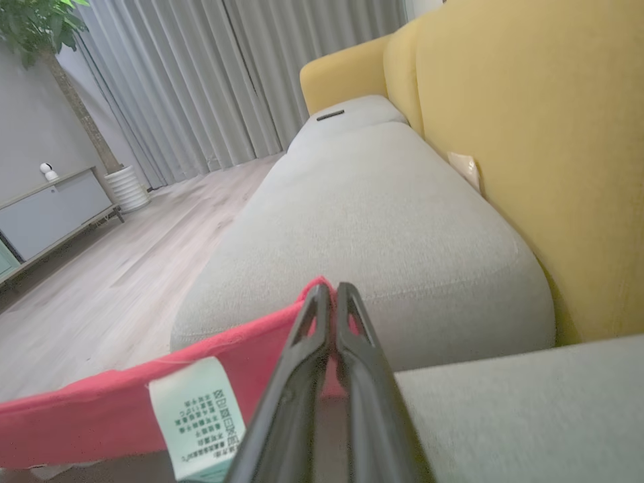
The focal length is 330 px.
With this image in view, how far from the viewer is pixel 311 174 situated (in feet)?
2.915

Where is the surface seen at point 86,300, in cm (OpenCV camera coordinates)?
(-115.1, 28.7, 159.4)

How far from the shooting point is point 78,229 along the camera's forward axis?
7.947 ft

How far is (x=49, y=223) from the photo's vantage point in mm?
2198

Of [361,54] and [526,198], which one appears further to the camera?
[361,54]

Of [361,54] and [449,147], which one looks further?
[361,54]

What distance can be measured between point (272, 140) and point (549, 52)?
344.5 centimetres

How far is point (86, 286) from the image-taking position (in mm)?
1762

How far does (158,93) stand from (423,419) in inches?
158.67

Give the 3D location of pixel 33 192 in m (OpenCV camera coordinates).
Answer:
(-1.855, -0.314, 2.136)

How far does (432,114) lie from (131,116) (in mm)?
3598

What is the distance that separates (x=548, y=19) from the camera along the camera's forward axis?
360 mm

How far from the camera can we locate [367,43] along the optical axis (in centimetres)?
240.0

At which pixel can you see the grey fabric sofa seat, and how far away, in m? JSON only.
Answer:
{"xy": [382, 221], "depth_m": 0.543}

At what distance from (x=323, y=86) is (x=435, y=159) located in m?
1.966

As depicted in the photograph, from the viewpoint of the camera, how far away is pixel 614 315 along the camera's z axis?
34.8cm

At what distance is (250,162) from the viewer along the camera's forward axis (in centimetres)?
359.1

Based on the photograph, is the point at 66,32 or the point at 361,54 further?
the point at 66,32
